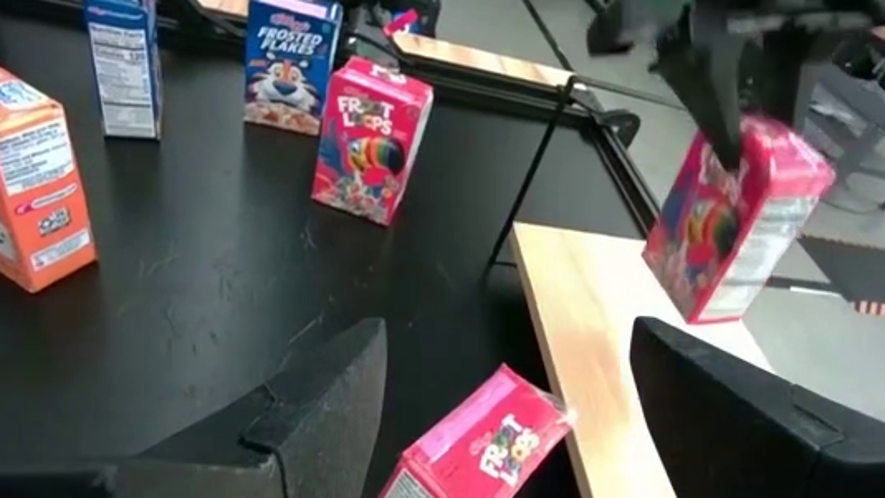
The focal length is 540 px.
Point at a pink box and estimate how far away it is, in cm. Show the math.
Location: (727, 227)
Edges: (671, 296), (785, 128)
Size in pixels = sqrt((785 - 671)^2 + (296 - 128)^2) = 203 px
Physical size: about 13.6 cm
Distance from the camera = focal length * physical size / size in pixels = 540 * 13.6 / 203 = 36.2 cm
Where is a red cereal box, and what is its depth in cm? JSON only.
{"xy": [465, 467], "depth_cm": 20.7}
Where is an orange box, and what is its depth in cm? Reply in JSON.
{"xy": [17, 210], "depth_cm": 29.2}
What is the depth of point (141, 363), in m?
0.323
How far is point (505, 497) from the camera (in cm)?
20.4
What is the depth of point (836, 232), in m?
2.722
